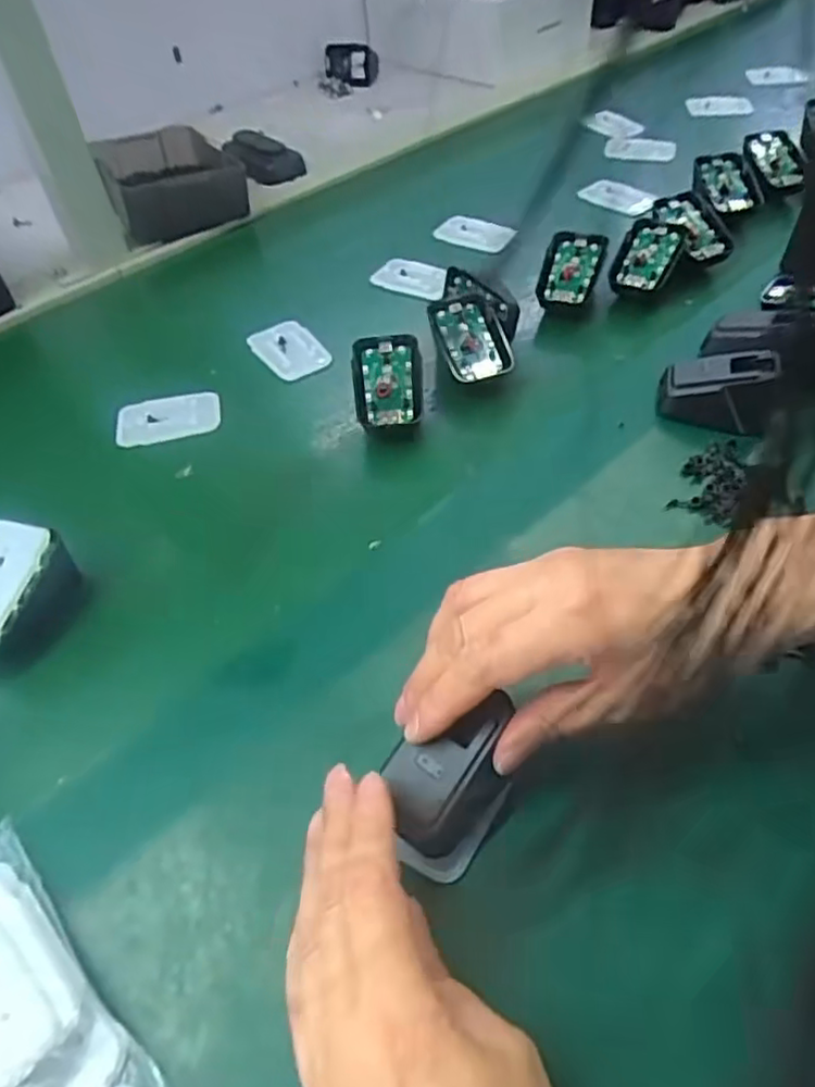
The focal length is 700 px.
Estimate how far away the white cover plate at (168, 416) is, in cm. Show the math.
Edges: (115, 429), (221, 409)
Physical size ~ 7.4 cm
Size in the image = sqrt((221 - 115)**2 + (429 - 409)**2) = 108 px
Distance = focal length * physical size / size in the image = 700 * 7.4 / 108 = 48.0 cm
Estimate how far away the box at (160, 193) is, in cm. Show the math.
Edges: (109, 199), (243, 165)
Physical size ~ 13.3 cm
Size in the image = sqrt((243 - 109)**2 + (199 - 165)**2) = 138 px
Distance = focal length * physical size / size in the image = 700 * 13.3 / 138 = 67.5 cm
